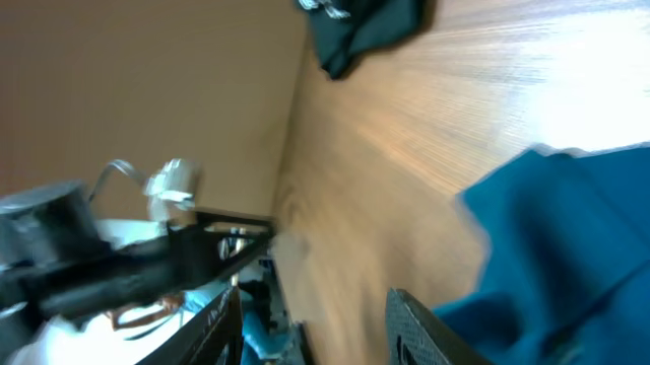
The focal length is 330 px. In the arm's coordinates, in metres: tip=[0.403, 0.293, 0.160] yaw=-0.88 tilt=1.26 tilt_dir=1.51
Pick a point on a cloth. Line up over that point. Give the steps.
Cloth: at (554, 310)
Going straight down, the gripper lands at: (559, 296)
Offset right in the picture ≈ -0.003 m
Offset up in the picture ≈ -0.005 m
Picture right, in the arm's axes = (cos(yaw), sin(yaw)) = (cos(-0.88), sin(-0.88)) = (0.637, -0.771)
Picture up, in the arm's axes = (-sin(yaw), cos(yaw)) = (0.771, 0.637)
Move = offset right × picture right + offset up × picture up = -0.003 × (0.637, -0.771) + (-0.005) × (0.771, 0.637) = (-0.006, -0.001) m
Target = tip + move = (0.403, 0.293) + (-0.006, -0.001) = (0.397, 0.292) m
Distance to move = √((-0.006)² + (-0.001)²) = 0.006 m
Lined up before the move (within 0.02 m)? 0.006 < 0.02, so yes
